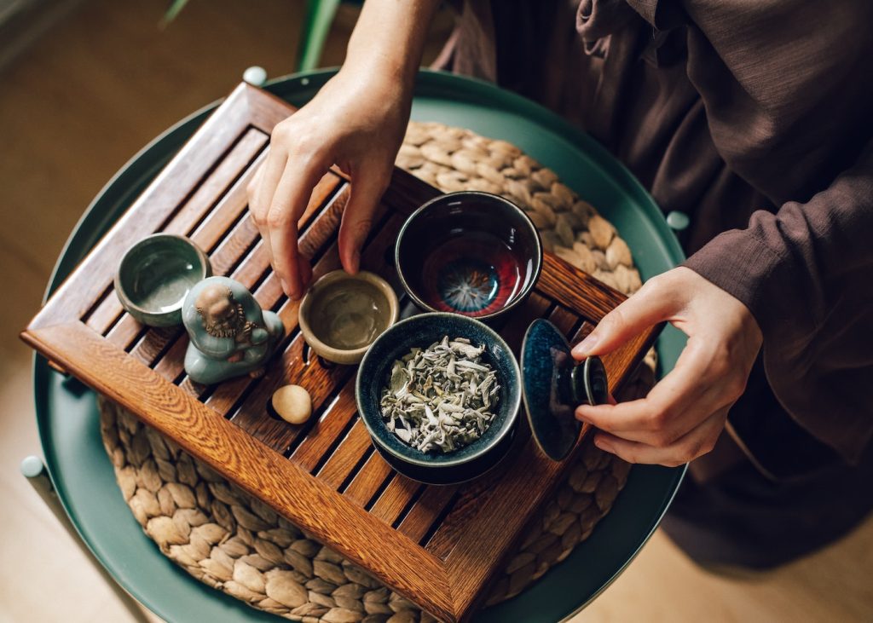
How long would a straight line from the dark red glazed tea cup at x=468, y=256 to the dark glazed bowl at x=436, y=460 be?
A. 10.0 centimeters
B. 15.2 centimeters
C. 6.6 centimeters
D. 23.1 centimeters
B
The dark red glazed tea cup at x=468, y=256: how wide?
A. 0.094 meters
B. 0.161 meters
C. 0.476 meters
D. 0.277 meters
A
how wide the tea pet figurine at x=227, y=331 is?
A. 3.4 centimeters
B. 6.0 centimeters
B
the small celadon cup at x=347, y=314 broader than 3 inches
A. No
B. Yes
A
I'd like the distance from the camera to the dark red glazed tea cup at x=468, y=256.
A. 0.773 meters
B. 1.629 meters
A
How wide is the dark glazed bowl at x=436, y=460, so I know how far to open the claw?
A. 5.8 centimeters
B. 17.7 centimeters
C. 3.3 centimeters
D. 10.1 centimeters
D
